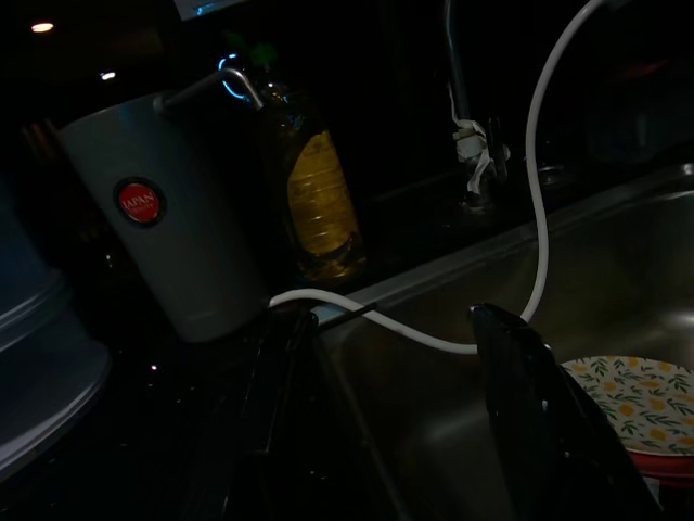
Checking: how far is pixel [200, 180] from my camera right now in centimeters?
40.4cm

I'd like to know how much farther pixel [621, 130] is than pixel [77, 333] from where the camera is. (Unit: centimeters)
10.6cm

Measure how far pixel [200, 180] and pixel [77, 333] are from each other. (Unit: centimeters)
20.9cm

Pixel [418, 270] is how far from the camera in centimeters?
50.0cm

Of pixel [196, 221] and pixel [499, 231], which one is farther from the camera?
pixel [499, 231]

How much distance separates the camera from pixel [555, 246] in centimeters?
51.8cm

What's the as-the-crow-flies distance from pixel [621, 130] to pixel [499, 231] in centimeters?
21.3cm

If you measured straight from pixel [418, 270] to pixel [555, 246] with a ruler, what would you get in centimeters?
16.8cm

